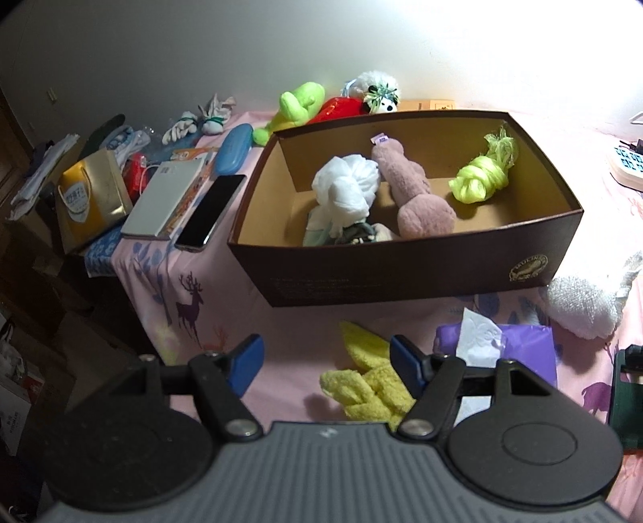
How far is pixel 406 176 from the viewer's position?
0.996 ft

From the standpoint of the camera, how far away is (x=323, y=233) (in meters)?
0.33

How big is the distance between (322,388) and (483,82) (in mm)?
634

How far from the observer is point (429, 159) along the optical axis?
15.27 inches

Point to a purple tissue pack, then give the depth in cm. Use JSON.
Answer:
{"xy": [502, 346], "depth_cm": 18.3}

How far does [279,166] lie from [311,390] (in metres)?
0.28

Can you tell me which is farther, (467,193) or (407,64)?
(407,64)

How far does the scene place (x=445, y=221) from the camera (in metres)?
0.29

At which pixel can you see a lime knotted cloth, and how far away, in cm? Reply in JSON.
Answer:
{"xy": [482, 177], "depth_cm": 33.3}

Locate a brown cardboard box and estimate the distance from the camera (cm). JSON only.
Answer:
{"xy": [402, 273], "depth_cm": 25.3}

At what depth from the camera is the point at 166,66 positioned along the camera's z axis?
63.1cm

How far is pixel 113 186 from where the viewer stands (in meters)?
0.57

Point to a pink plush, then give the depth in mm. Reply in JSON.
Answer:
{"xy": [414, 193], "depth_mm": 304}

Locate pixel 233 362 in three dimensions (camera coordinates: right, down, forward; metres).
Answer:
(-0.037, 0.036, 0.104)

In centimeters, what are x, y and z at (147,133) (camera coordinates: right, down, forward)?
(-54.7, -39.7, 69.9)

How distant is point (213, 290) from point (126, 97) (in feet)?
2.98

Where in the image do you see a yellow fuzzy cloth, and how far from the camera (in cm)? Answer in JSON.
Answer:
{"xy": [369, 386], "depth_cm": 22.3}

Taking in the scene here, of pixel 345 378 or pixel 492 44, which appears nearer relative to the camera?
pixel 345 378

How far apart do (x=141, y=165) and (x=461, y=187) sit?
0.75 metres

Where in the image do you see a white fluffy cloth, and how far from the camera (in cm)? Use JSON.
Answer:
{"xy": [582, 306], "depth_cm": 20.0}

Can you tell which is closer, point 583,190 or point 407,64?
point 583,190

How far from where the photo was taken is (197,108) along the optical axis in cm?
74.0

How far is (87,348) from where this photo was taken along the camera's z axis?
135.8cm
